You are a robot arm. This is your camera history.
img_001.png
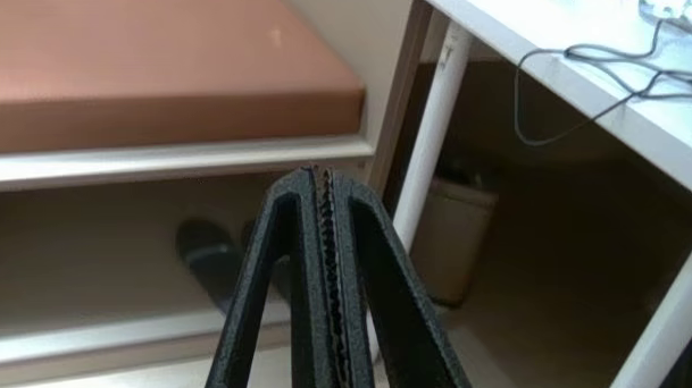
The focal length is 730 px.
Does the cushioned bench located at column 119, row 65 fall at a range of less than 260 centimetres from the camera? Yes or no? yes
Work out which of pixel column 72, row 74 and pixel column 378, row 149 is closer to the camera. pixel column 72, row 74
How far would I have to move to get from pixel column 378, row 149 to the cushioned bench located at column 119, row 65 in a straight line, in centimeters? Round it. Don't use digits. forty-three centimetres
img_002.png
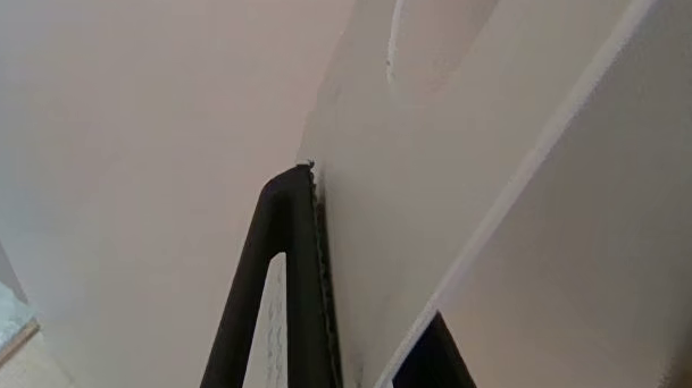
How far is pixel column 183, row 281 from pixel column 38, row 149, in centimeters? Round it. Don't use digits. twenty-two centimetres
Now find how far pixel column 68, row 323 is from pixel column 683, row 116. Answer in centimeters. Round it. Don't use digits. eighty-nine centimetres
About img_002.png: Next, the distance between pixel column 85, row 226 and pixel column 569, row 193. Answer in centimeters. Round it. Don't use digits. forty-eight centimetres
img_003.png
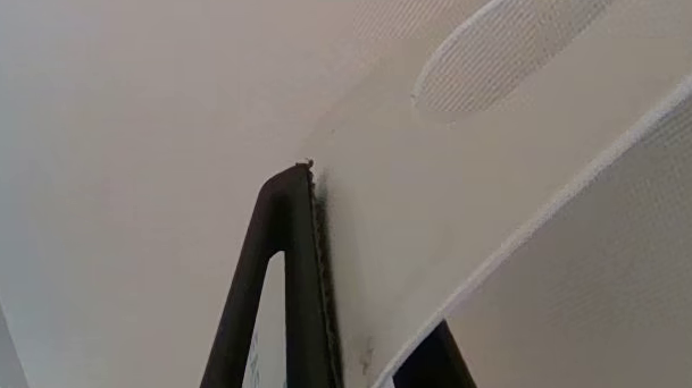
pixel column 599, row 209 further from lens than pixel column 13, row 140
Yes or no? no
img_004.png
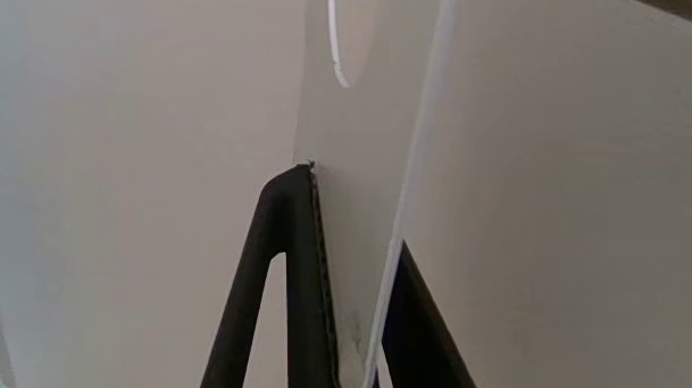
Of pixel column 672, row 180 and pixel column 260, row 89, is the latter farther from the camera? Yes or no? yes
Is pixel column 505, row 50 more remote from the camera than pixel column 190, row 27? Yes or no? no
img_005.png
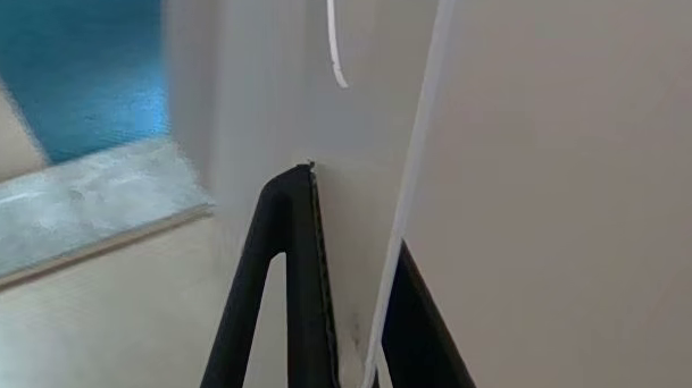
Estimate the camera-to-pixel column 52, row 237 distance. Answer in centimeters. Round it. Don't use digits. one hundred twenty-five centimetres
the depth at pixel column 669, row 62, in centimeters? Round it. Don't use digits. thirty-two centimetres
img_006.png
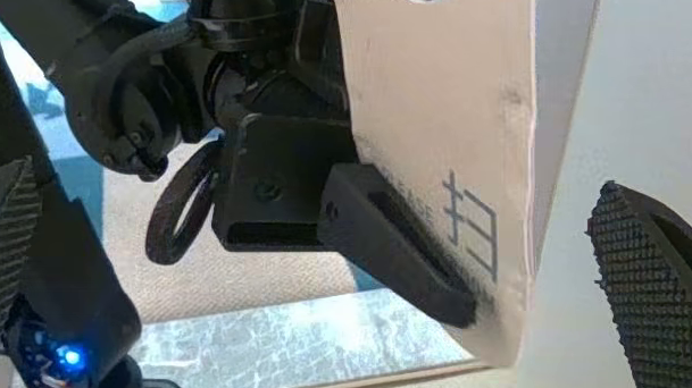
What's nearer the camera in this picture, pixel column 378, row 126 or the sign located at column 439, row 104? the sign located at column 439, row 104
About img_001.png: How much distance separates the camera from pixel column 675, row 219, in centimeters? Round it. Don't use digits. two hundred four centimetres
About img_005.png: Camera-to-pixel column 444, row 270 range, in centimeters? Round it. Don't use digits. fifty-two centimetres
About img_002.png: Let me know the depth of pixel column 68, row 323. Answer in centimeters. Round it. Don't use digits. ninety-two centimetres
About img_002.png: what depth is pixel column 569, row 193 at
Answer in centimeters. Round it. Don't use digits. nineteen centimetres
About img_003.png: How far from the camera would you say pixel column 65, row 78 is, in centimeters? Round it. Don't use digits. forty-three centimetres
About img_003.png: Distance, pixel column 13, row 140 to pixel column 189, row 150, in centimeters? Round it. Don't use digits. thirty centimetres
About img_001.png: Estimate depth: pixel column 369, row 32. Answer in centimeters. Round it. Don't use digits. one hundred twenty centimetres
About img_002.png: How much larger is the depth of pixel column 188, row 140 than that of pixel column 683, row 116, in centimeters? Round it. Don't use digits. nineteen centimetres
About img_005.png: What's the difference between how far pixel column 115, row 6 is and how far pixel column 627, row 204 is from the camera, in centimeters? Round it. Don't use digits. one hundred forty-seven centimetres
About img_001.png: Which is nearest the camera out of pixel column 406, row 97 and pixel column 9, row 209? pixel column 406, row 97
